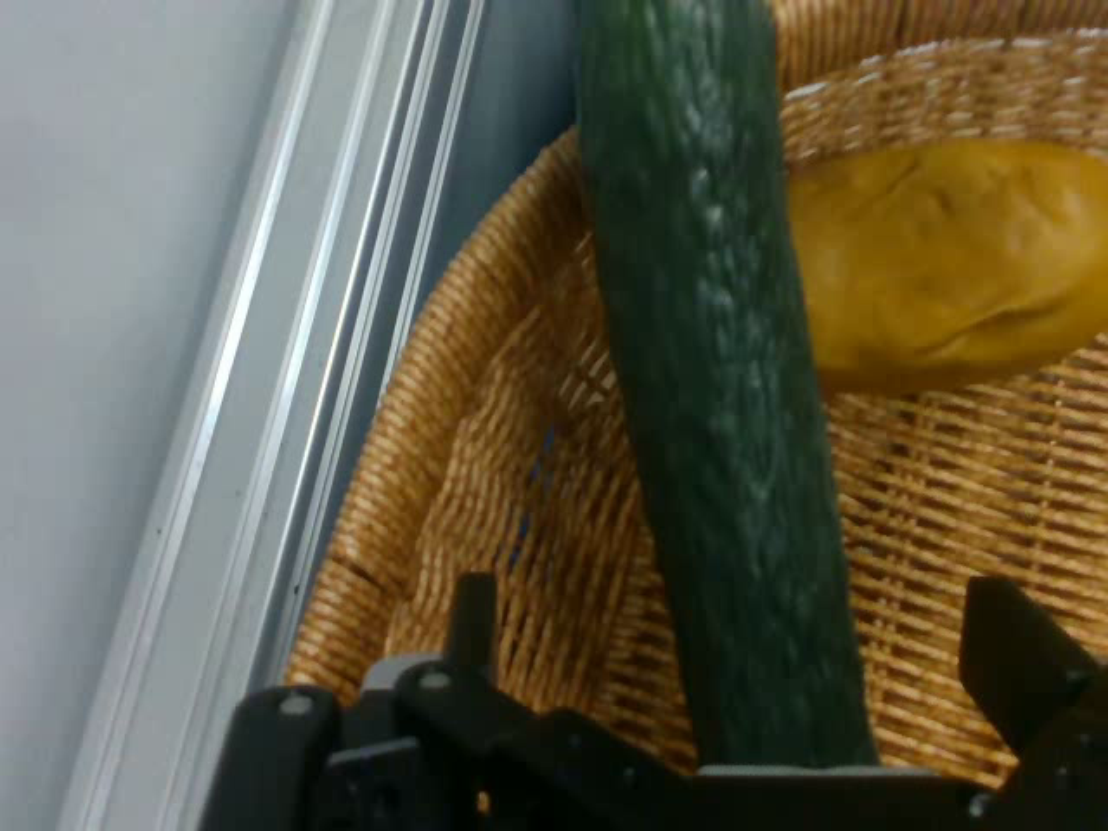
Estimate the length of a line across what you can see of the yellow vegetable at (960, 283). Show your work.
Physical span ≈ 5.1 cm
Edges: (942, 145), (973, 382)
Span in pixels = sqrt((973 - 942)^2 + (382 - 145)^2) = 239 px
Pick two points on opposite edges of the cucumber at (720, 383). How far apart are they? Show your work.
Physical span ≈ 3.5 cm
Edges: (624, 397), (815, 370)
Span in pixels = sqrt((815 - 624)^2 + (397 - 370)^2) = 193 px
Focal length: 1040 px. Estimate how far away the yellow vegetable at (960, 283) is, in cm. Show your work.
Distance from the camera = focal length * physical span / span in pixels = 1040 * 5.1 / 239 = 22.2 cm
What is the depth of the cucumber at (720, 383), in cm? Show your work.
Distance from the camera = focal length * physical span / span in pixels = 1040 * 3.5 / 193 = 18.9 cm
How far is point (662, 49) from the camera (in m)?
0.183
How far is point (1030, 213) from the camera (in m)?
0.210
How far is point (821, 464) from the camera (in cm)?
19.0
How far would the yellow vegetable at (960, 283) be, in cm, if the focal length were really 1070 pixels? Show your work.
Distance from the camera = focal length * physical span / span in pixels = 1070 * 5.1 / 239 = 22.8 cm
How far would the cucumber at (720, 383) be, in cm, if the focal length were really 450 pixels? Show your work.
Distance from the camera = focal length * physical span / span in pixels = 450 * 3.5 / 193 = 8.2 cm
